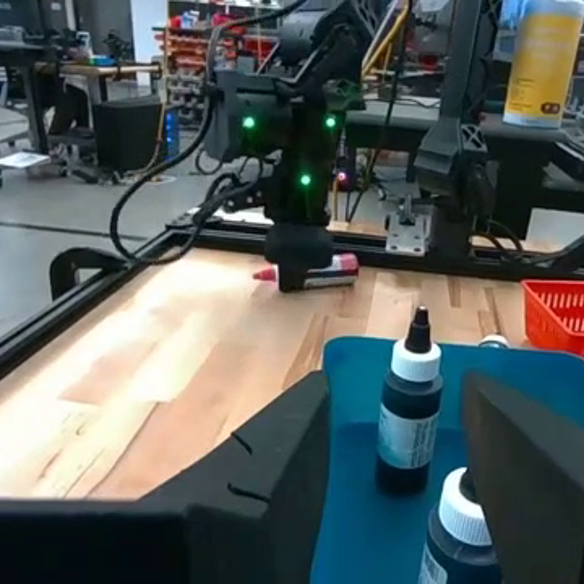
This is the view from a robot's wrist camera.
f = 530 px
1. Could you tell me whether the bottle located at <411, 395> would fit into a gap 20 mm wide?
no
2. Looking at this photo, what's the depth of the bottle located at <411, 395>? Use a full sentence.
The z-distance from the camera to the bottle located at <411, 395> is 0.297 m.
